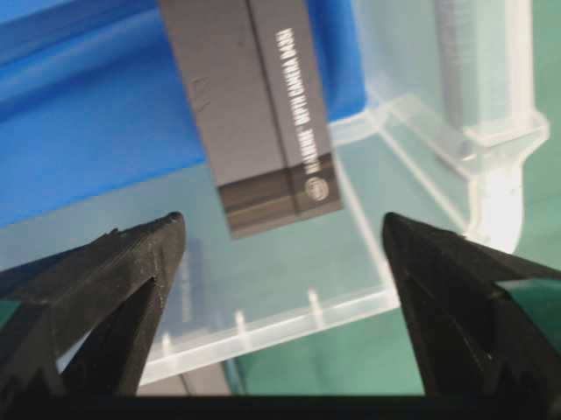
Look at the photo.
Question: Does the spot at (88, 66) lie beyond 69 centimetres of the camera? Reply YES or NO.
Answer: NO.

